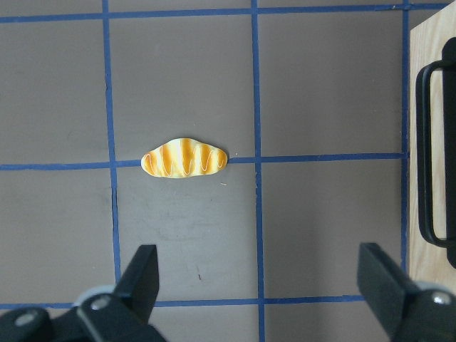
1. How much should the hand move in the plane perpendicular to the gripper's axis to point right at the black bar handle (cm)? A rough figure will do. Digits only. Count right and down as positive.
15, -9
2. What advance is still needed to bring the fingertips level with the black bar handle (cm)? A rough figure will do. Digits only.
16
